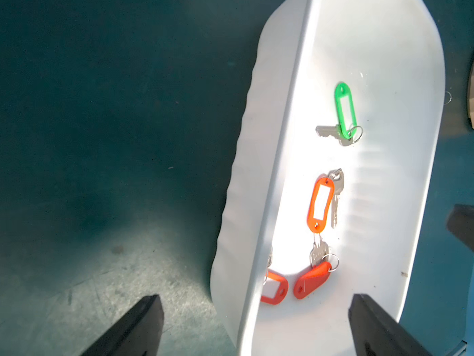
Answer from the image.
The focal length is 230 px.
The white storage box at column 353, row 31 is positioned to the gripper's right.
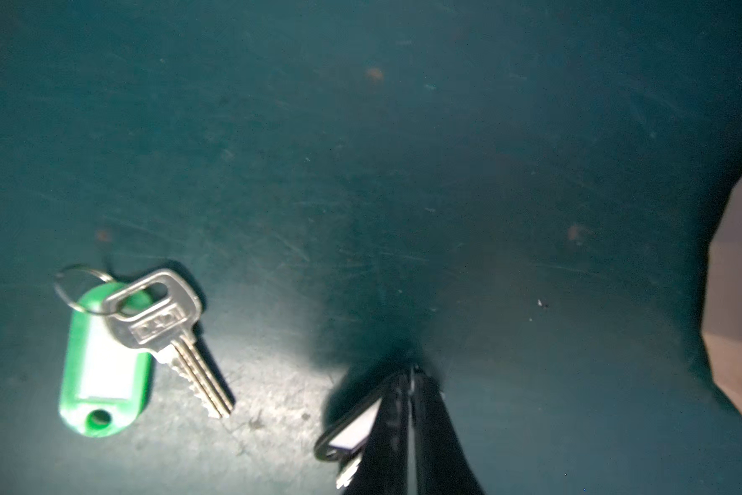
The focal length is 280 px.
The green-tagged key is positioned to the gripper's left.
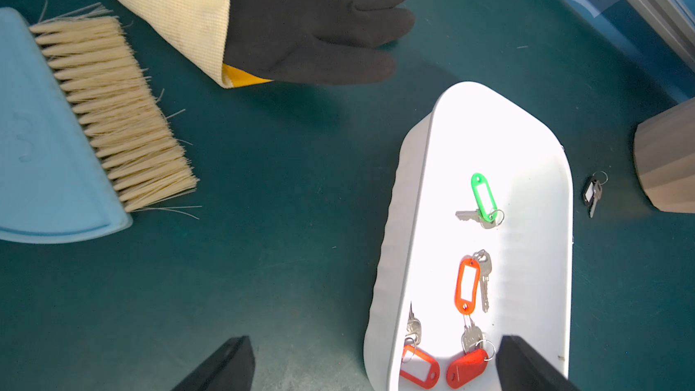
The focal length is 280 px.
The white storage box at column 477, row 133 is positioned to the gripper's right.
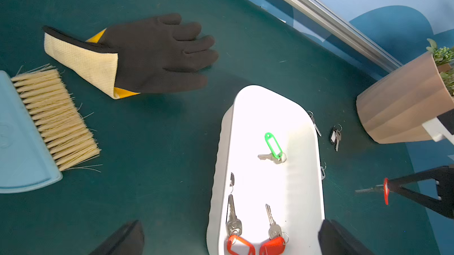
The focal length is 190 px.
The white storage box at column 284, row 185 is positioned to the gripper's right.
